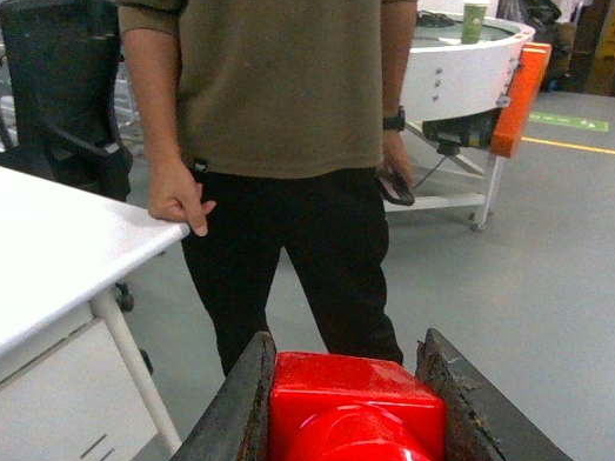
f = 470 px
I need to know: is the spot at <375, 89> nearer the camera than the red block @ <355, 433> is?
No.

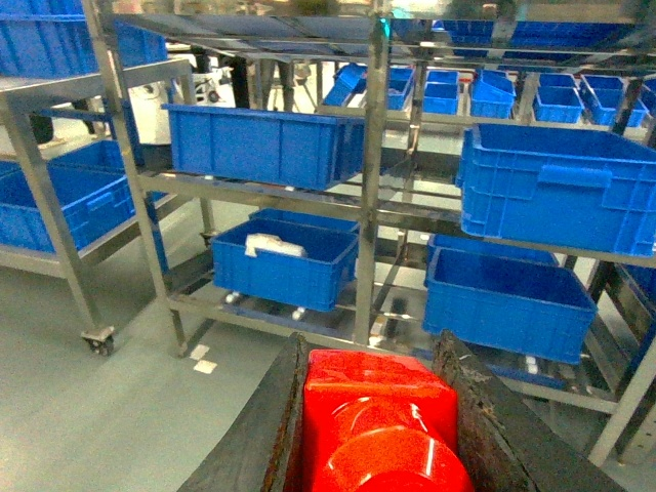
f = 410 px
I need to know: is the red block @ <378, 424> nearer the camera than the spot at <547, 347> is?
Yes.

